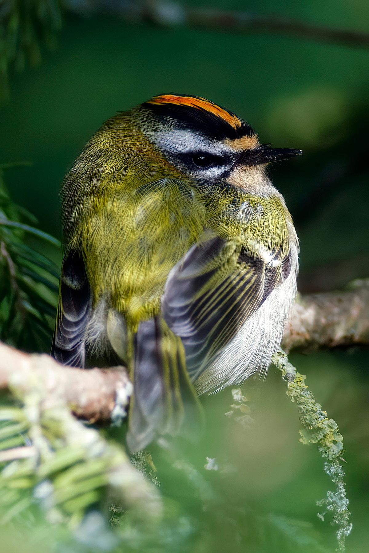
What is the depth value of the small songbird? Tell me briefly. About 154 mm from the camera.
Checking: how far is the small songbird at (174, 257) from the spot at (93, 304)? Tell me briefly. Close to 20 mm.
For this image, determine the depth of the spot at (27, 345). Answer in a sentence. The depth is 167 mm.
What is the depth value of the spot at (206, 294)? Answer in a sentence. The depth is 154 mm.
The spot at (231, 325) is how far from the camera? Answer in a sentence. Its depth is about 158 mm.
